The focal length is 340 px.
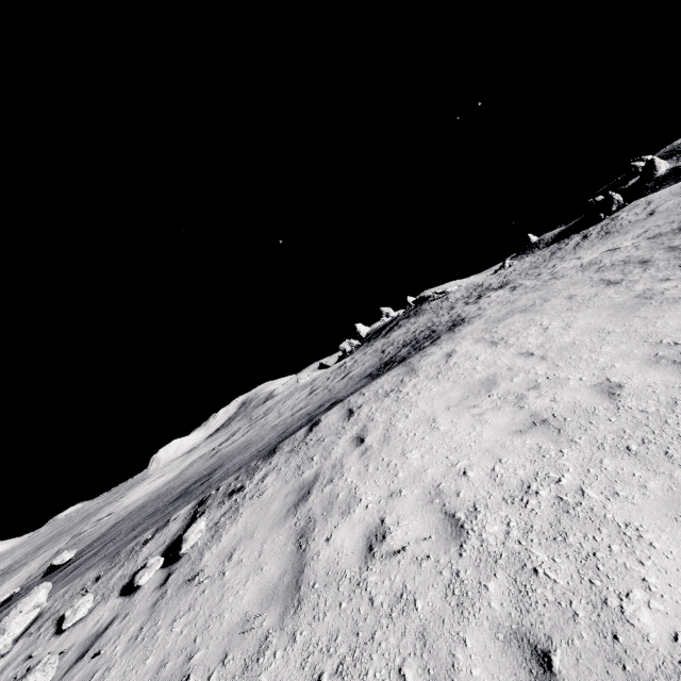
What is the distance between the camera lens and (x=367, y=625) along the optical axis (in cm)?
345

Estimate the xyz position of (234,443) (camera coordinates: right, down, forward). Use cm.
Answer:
(-635, 616, 2044)

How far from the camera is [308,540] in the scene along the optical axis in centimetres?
496

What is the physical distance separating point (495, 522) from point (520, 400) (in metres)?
2.69

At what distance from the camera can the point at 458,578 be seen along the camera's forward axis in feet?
11.2

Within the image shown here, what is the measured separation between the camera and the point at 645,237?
49.5 feet

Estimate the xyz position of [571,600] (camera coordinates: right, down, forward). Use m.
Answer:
(1.92, 2.15, 2.82)

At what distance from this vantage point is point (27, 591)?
1173cm

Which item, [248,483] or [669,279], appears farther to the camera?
[669,279]

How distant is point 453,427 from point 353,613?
10.5 ft

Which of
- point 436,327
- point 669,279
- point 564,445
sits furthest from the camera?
point 436,327

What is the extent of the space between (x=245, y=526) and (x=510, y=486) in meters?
4.51

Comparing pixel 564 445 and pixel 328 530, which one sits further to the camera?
pixel 328 530

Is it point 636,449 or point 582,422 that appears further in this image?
point 582,422

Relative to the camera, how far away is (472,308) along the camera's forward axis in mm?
18391

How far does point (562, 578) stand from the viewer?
3004 millimetres

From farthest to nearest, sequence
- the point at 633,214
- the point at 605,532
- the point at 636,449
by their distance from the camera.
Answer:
the point at 633,214 > the point at 636,449 > the point at 605,532

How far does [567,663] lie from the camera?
249 centimetres

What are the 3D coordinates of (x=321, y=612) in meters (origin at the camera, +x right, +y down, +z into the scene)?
(-0.21, 3.06, 3.83)

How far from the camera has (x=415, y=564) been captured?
379 centimetres

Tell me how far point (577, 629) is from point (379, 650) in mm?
1706

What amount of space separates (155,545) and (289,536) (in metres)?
3.89

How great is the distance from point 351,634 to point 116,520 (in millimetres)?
16852
